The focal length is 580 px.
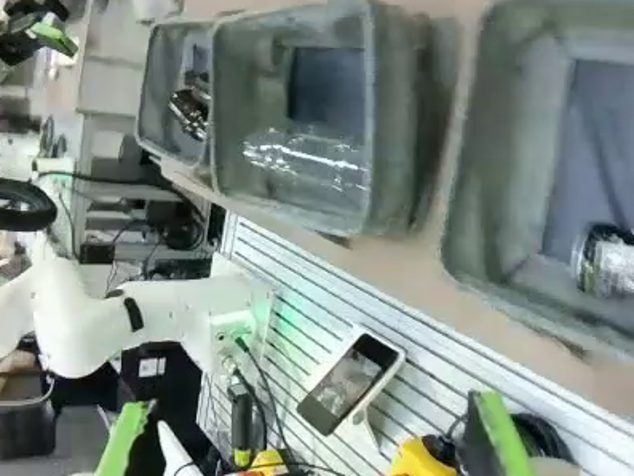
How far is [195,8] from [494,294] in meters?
0.84

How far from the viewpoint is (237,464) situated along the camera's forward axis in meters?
1.05

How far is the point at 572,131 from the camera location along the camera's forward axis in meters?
0.42

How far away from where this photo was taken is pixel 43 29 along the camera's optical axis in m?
0.37

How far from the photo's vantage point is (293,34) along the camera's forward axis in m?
0.66

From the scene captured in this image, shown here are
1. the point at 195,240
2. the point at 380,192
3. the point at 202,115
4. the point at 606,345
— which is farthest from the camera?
the point at 195,240

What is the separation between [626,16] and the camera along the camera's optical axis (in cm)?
33.9

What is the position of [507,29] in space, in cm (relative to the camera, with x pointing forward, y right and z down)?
(40.6, 14.7, -16.0)

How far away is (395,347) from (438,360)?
71 mm

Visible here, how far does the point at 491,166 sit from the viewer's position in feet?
1.46

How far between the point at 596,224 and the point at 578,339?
0.09 metres

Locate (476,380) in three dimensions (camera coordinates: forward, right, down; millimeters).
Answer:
(656, 192, 171)

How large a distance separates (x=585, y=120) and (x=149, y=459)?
0.40 m

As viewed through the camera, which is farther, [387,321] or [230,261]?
[230,261]

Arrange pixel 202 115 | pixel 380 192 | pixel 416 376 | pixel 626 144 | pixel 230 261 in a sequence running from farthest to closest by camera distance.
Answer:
pixel 230 261
pixel 202 115
pixel 416 376
pixel 380 192
pixel 626 144

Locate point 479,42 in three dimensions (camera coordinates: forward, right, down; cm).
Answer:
(39.7, 12.1, -14.5)

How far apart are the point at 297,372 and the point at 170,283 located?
278 millimetres

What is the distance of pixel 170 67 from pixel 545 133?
73.5cm

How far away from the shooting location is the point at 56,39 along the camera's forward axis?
375mm

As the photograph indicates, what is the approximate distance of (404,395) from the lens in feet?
2.46

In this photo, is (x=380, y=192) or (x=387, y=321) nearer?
(x=380, y=192)

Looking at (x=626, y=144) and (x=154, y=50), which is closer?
(x=626, y=144)

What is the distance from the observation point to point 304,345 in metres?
0.93
